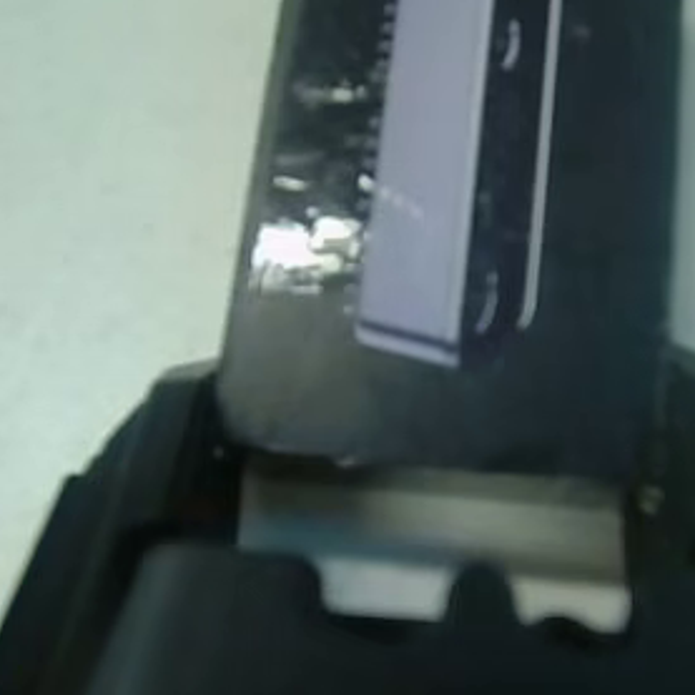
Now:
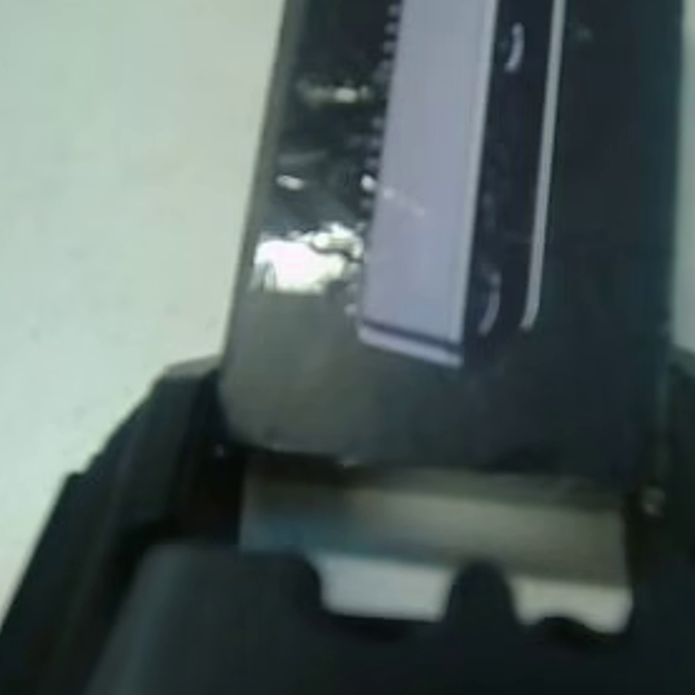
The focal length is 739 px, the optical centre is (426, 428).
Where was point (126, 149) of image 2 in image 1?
[175, 75]
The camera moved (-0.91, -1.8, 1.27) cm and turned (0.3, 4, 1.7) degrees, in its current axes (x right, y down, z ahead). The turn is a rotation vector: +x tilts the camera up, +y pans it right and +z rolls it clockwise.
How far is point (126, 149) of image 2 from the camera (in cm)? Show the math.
Same point in image 1: (175, 75)
Lens distortion: small
Without the rotation = (175, 75) rotated by (-0.3, -4, -1.7) degrees = (106, 79)
Parallax in y = 79 - 149 = -70 px
Pixels from centre = 79 - 428 = -349 px
Depth = (focal length * move down - pixels from centre * move ahead) / parallax = (739 * (-1.8) - (-349) * 1.27) / (-70) = (-1330.2 - (-443.23)) / (-70) = -886.97 / (-70) = 12.7 cm
